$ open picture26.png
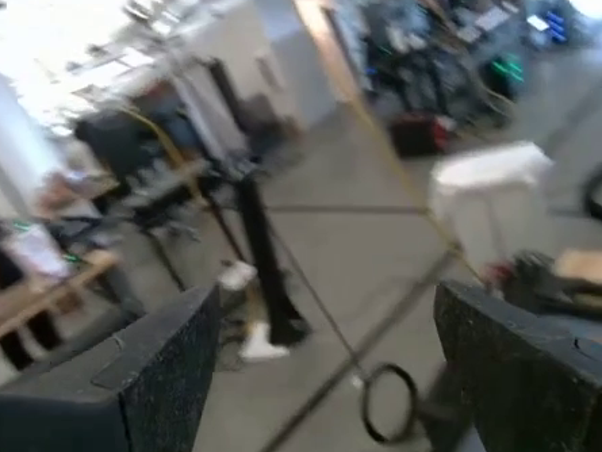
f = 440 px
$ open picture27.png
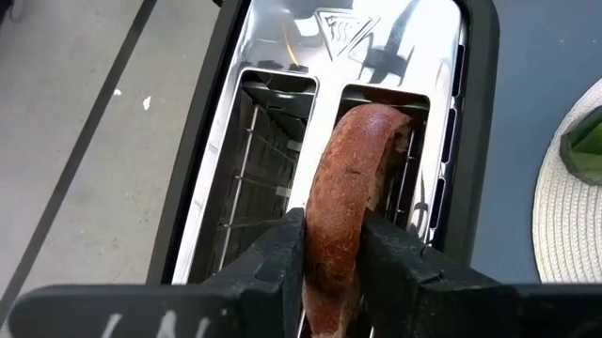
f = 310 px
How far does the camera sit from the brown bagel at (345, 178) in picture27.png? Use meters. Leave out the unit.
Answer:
0.09
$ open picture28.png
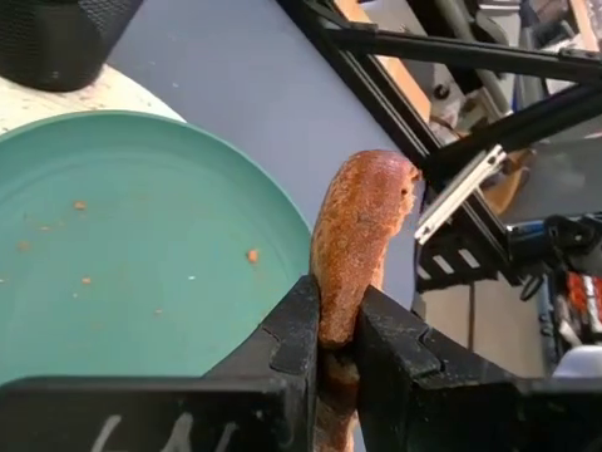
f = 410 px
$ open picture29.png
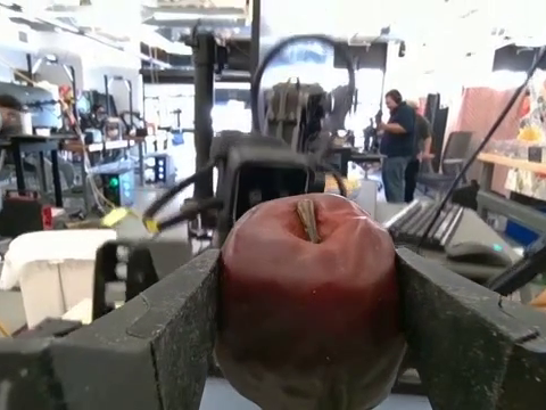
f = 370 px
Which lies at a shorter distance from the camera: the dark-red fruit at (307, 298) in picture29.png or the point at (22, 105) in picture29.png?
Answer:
dark-red fruit at (307, 298) in picture29.png
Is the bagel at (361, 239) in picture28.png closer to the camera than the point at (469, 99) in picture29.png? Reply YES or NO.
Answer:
YES.
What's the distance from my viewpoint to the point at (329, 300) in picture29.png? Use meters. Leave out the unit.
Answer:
0.09
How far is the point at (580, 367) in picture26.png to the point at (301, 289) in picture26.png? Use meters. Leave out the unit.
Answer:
2.79
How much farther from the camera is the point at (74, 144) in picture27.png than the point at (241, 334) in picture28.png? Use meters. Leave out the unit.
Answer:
1.04
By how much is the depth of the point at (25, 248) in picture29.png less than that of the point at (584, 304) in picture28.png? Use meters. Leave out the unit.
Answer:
1.45
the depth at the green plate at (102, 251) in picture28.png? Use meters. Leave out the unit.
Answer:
0.23
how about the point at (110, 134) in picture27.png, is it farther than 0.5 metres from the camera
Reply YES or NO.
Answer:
YES.
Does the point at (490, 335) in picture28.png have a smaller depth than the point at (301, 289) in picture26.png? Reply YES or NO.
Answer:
YES.
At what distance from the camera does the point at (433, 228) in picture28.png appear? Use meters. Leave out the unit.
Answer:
0.50
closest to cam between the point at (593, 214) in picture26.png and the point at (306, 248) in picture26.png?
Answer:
point at (593, 214) in picture26.png
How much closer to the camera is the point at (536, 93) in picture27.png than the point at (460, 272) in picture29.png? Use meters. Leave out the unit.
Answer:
0.45
